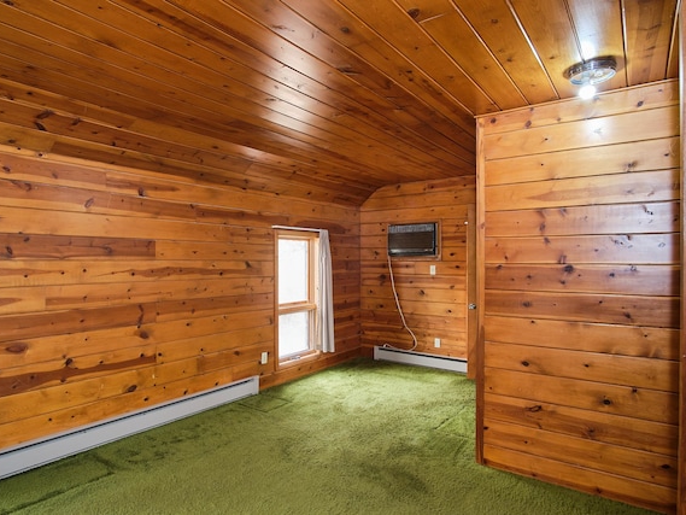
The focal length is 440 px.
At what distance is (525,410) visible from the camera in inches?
106

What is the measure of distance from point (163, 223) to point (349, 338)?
2962mm

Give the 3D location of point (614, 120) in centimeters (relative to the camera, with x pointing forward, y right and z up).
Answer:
(245, 147, 74)

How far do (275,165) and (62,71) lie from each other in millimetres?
2062

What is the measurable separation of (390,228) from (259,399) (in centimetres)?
264

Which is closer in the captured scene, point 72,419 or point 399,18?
point 399,18

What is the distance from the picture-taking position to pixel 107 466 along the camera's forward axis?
280 centimetres

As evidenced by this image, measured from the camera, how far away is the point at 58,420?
2.90 metres

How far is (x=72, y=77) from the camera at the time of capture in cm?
212

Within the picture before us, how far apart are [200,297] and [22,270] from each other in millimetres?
1376

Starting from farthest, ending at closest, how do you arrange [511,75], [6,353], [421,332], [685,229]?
[421,332] → [6,353] → [511,75] → [685,229]

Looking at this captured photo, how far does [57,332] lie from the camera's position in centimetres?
289

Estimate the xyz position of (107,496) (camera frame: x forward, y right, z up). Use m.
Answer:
(2.46, -1.32, -1.34)

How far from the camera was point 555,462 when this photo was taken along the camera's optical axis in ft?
8.63

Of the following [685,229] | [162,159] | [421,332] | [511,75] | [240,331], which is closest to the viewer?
[685,229]

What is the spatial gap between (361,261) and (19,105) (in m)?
4.15

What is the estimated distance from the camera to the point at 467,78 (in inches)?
88.6

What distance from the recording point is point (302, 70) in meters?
2.13

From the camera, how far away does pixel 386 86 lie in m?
2.33

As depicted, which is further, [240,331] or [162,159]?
[240,331]

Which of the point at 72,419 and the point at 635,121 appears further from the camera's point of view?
the point at 72,419

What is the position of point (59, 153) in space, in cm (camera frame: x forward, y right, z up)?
(285, -186, 68)

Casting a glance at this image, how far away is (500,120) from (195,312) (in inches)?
110
